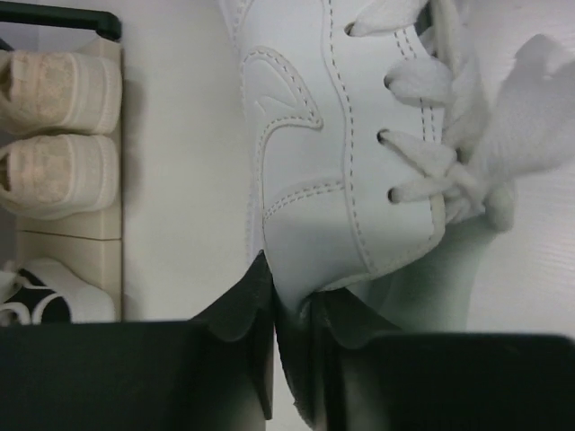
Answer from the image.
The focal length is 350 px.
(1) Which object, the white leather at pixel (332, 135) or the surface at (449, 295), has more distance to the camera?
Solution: Probably the surface at (449, 295).
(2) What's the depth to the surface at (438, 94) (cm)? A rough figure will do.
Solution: The depth is 10 centimetres.
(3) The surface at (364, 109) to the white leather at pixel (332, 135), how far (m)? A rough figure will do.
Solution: Around 0.01 metres, point to point.
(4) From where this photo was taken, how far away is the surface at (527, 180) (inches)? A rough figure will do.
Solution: Looks like 8 inches.
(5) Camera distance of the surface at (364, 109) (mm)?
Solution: 100 millimetres or so.
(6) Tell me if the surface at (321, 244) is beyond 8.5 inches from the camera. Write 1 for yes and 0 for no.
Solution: 0
